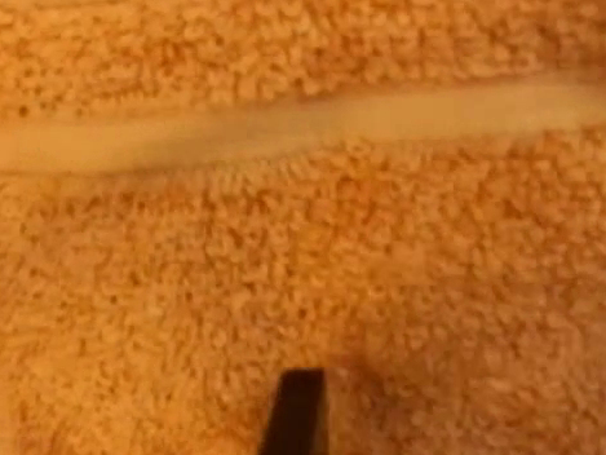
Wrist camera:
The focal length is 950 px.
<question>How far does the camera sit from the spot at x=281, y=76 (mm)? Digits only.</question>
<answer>151</answer>
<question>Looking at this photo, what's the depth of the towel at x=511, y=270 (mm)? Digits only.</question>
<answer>153</answer>
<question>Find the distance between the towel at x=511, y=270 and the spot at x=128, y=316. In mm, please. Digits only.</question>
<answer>66</answer>
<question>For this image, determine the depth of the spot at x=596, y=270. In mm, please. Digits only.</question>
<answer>150</answer>
